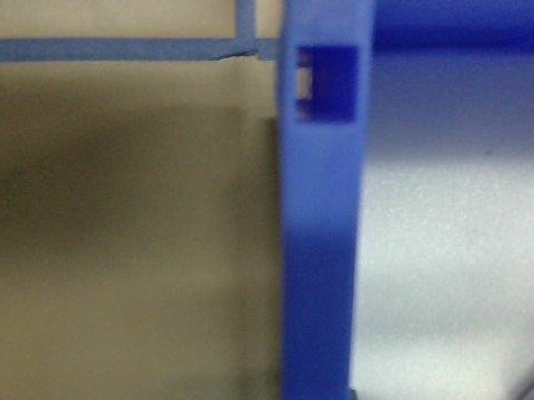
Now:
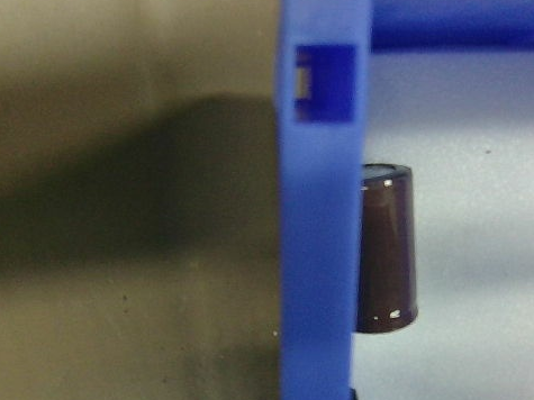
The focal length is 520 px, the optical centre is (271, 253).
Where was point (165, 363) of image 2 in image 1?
out of view
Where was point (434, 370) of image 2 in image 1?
out of view
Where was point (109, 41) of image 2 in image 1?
out of view
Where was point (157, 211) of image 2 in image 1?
out of view
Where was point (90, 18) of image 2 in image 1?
out of view
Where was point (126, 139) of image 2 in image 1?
out of view
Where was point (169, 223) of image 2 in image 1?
out of view
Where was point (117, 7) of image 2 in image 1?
out of view
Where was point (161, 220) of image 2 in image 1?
out of view
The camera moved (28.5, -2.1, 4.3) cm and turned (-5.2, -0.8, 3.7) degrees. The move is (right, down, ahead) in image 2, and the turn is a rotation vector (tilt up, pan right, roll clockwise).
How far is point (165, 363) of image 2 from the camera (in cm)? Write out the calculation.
In image 1: out of view, so can't triangulate
Estimated depth ≈ 26.5 cm
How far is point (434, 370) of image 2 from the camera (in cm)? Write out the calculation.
In image 1: out of view, so can't triangulate
Estimated depth ≈ 26.8 cm
